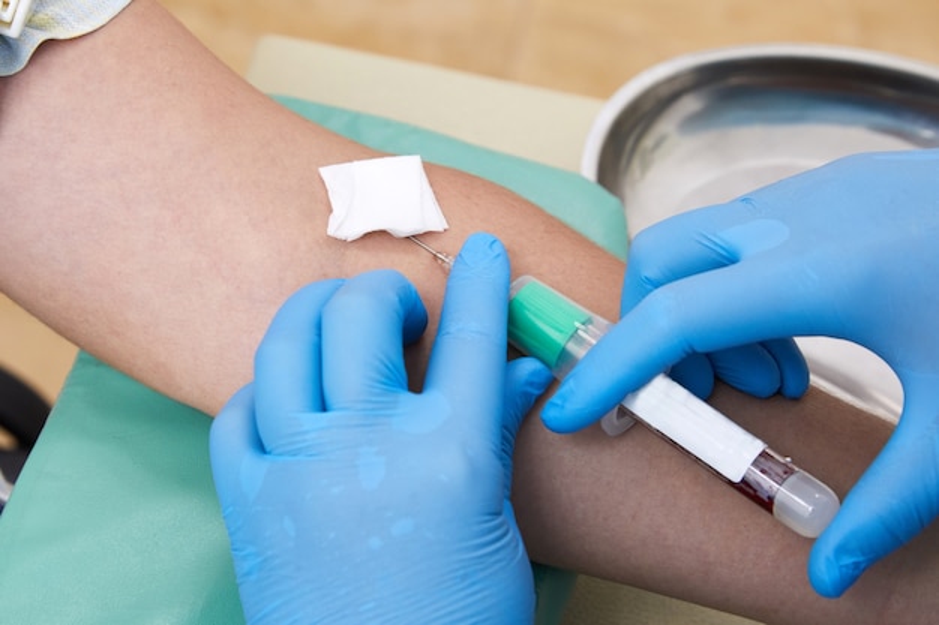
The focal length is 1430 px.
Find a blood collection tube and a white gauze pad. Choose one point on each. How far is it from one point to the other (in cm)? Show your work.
Blood collection tube: at (671, 411), depth: about 38.3 cm
White gauze pad: at (381, 198), depth: about 41.8 cm
Gap in the image plane: about 10.0 cm
Depth gap = 41.8 - 38.3 = 3.5 cm
Straight-line distance = sqrt(gap in the image plane^2 + depth gap^2) = sqrt(10.0^2 + 3.5^2) = 10.6 cm
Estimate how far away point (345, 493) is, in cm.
37.4
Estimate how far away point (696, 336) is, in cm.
38.7
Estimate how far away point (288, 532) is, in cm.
37.7
